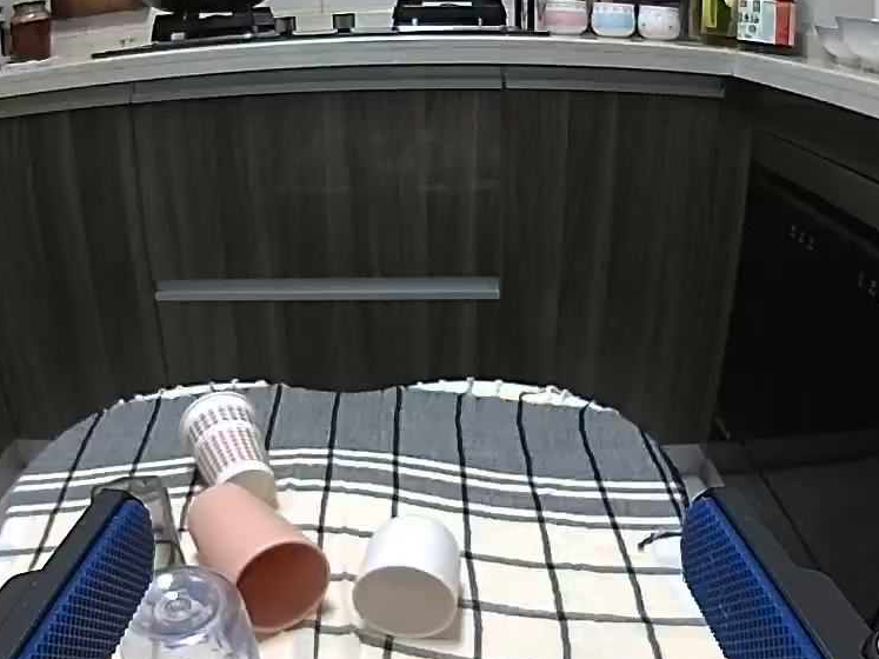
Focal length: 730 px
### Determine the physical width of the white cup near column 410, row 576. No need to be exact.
7 centimetres

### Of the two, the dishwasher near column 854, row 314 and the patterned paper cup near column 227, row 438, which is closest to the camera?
The patterned paper cup

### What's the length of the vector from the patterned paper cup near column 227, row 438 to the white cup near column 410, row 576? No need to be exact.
22 centimetres

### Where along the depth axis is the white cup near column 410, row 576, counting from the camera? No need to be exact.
43 centimetres

